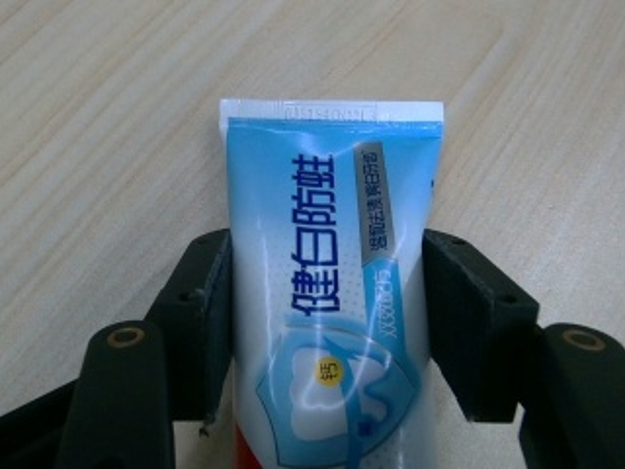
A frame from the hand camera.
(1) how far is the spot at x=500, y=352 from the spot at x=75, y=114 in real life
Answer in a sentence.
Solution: It's about 125 millimetres.
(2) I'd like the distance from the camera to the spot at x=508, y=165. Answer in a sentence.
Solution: It's 123 millimetres away.
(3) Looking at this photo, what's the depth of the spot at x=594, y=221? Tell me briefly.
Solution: Maybe 121 millimetres.
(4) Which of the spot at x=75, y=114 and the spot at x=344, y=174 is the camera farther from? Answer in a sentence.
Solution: It would be the spot at x=75, y=114.
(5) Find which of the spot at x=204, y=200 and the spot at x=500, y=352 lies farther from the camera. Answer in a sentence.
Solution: I think the spot at x=204, y=200.
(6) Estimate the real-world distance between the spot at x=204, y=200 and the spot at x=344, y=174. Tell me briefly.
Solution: About 46 millimetres apart.
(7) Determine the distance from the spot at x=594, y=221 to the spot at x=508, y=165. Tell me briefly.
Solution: About 27 millimetres.
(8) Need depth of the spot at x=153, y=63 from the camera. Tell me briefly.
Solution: 126 millimetres, roughly.
